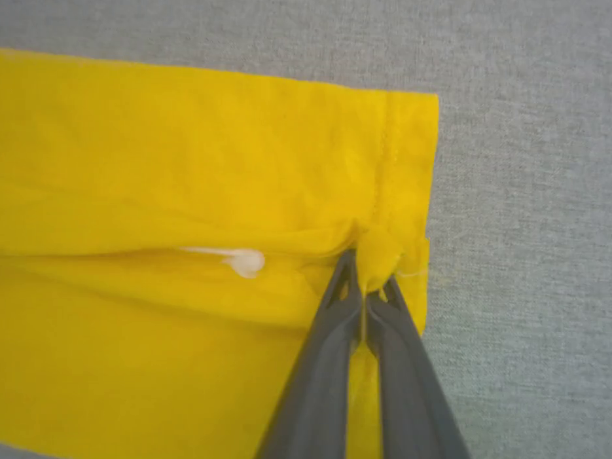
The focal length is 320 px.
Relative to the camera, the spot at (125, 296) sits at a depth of 5 inches.
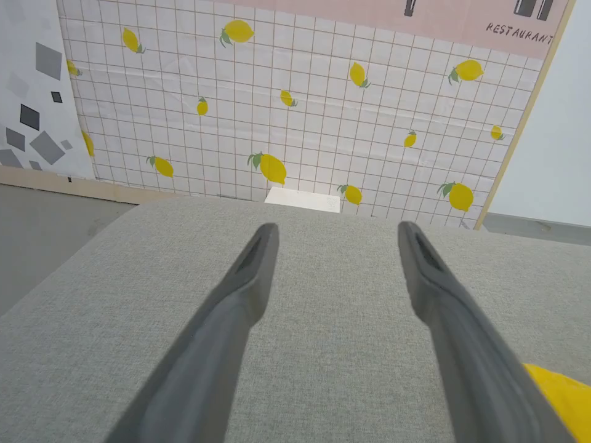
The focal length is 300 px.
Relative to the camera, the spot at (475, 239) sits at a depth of 16 inches.
